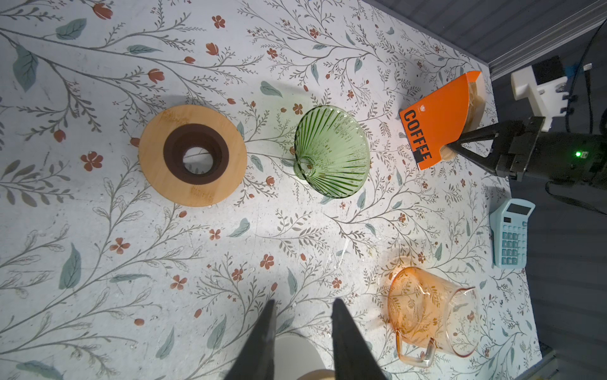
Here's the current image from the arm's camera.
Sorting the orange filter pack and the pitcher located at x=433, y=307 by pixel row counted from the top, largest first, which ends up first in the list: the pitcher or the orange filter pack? the pitcher
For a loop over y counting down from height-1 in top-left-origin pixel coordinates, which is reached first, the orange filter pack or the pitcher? the pitcher
